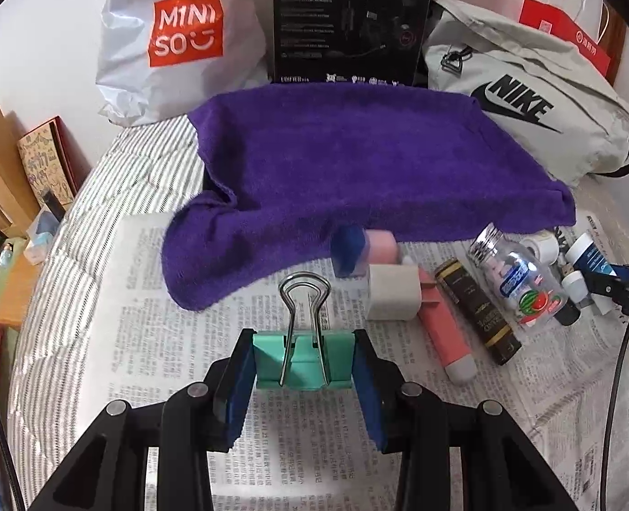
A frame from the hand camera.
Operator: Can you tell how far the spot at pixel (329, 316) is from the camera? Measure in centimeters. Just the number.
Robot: 16.0
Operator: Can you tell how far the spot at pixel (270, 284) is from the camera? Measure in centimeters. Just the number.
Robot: 17.0
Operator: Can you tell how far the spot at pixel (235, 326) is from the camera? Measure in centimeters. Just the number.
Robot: 15.3
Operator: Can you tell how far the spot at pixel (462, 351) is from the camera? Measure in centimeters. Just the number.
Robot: 13.6
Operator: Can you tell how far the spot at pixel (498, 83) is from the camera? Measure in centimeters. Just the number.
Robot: 27.2
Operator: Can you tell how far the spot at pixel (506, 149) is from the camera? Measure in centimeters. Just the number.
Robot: 25.8
